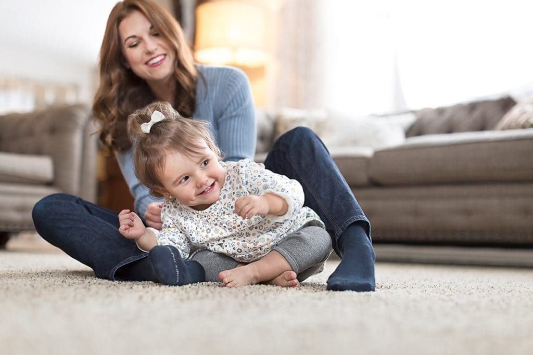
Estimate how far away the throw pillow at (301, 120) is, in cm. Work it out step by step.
Endpoints: (274, 123), (326, 120)
Actual size ≈ 27.0 cm
Size in the image = sqrt((326 - 274)^2 + (123 - 120)^2) = 52 px
Focal length ≈ 550 px
Distance from the camera = focal length * actual size / size in the image = 550 * 27.0 / 52 = 285.6 cm
